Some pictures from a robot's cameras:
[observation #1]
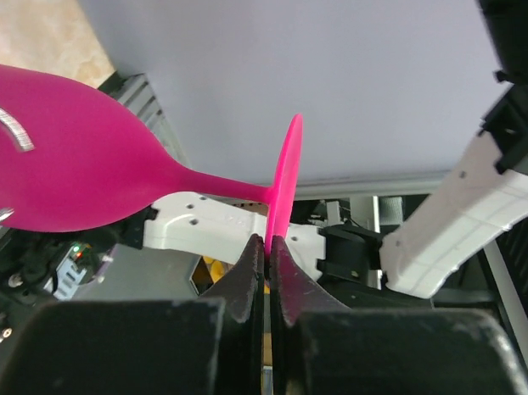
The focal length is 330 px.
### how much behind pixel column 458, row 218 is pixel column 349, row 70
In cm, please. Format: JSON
{"result_cm": 28}

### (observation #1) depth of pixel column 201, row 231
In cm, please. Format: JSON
{"result_cm": 34}

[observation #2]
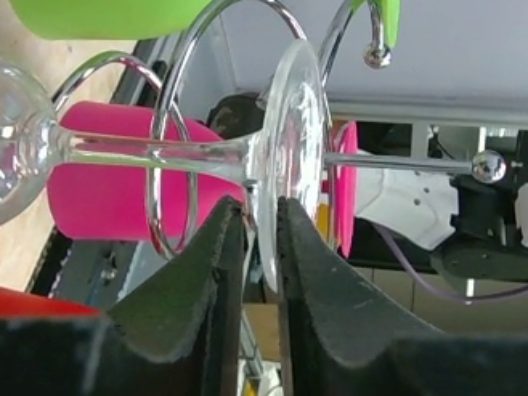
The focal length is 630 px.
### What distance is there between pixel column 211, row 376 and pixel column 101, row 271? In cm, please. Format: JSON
{"result_cm": 53}

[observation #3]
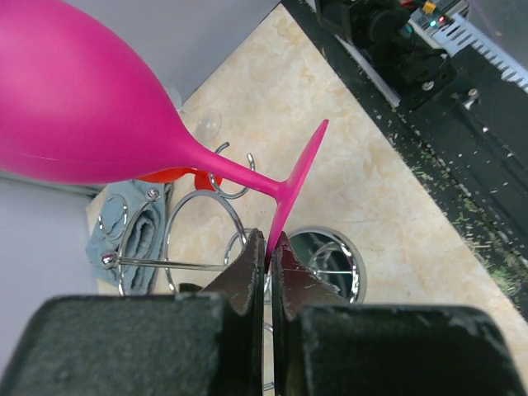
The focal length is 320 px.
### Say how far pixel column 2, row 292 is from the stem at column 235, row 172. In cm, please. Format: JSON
{"result_cm": 72}

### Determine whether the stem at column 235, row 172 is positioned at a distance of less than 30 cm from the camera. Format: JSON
{"result": true}

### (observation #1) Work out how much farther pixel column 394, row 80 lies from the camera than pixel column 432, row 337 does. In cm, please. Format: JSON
{"result_cm": 52}

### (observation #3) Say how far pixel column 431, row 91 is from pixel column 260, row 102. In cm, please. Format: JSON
{"result_cm": 29}

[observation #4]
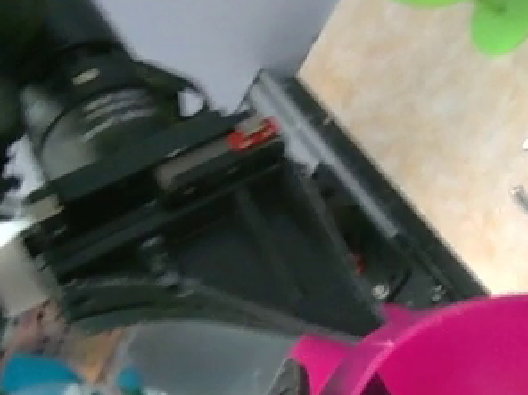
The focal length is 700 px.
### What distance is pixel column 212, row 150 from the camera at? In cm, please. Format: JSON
{"result_cm": 26}

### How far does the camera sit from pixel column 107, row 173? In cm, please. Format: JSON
{"result_cm": 25}

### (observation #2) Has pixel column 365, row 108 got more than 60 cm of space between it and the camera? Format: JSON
{"result": true}

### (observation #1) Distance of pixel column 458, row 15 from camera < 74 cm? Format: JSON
{"result": true}

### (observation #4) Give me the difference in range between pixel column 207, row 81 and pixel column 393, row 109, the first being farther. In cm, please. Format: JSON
{"result_cm": 20}

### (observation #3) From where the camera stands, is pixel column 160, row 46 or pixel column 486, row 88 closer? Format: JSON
{"result": "pixel column 486, row 88"}

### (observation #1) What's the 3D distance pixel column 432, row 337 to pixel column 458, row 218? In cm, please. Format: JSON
{"result_cm": 28}

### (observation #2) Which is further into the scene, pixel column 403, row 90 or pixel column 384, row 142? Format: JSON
{"result": "pixel column 384, row 142"}

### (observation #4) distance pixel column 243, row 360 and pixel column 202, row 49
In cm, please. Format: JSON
{"result_cm": 39}

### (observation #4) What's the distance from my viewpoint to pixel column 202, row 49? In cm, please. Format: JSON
{"result_cm": 91}

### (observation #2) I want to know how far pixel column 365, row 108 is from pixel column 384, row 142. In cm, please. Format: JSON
{"result_cm": 17}

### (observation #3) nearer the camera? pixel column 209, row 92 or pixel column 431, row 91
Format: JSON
{"result": "pixel column 431, row 91"}

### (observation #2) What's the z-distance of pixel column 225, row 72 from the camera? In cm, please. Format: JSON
{"result_cm": 95}

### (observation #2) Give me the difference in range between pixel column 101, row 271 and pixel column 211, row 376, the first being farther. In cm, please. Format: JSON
{"result_cm": 51}

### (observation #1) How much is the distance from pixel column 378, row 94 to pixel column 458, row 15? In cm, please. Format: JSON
{"result_cm": 15}

